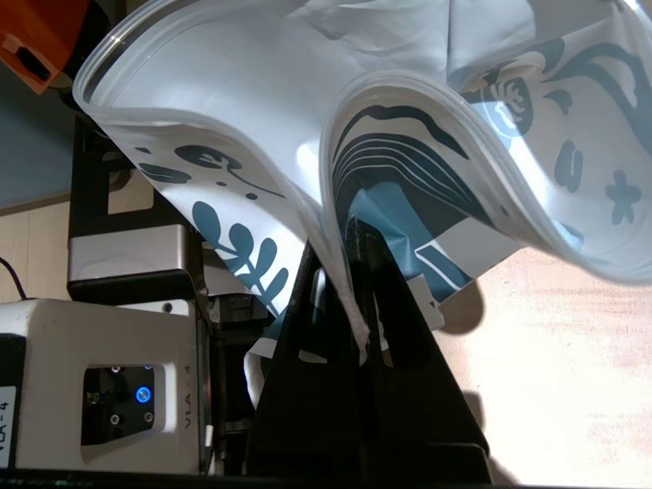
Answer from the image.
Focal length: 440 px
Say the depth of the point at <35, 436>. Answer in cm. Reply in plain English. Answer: The camera sees the point at <35, 436> at a depth of 23.0 centimeters.
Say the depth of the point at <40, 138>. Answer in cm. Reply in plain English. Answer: The camera sees the point at <40, 138> at a depth of 97.4 centimeters.
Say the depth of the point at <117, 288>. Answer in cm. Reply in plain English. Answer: The camera sees the point at <117, 288> at a depth of 48.4 centimeters.
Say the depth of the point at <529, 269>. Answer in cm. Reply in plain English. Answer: The camera sees the point at <529, 269> at a depth of 25.8 centimeters.
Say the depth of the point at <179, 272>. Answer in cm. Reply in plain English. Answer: The camera sees the point at <179, 272> at a depth of 47.4 centimeters.
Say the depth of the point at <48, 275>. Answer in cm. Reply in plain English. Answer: The camera sees the point at <48, 275> at a depth of 121.0 centimeters.
